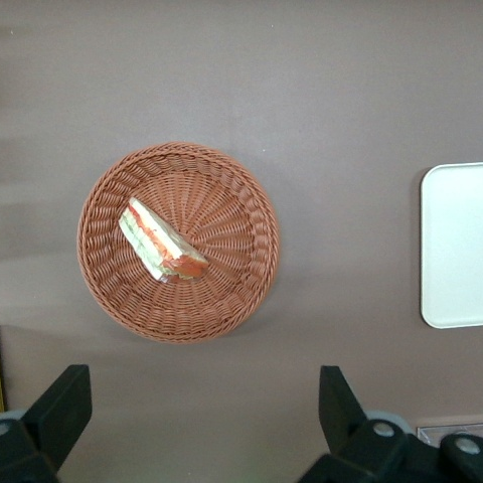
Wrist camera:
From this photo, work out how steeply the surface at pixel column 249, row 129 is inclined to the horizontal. 0°.
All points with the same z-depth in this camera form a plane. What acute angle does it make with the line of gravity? 83°.
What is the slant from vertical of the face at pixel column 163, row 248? 47°.
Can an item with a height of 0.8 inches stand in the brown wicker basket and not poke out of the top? Yes.
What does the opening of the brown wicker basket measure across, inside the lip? 10.8 inches.
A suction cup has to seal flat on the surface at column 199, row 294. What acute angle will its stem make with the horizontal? 83°.
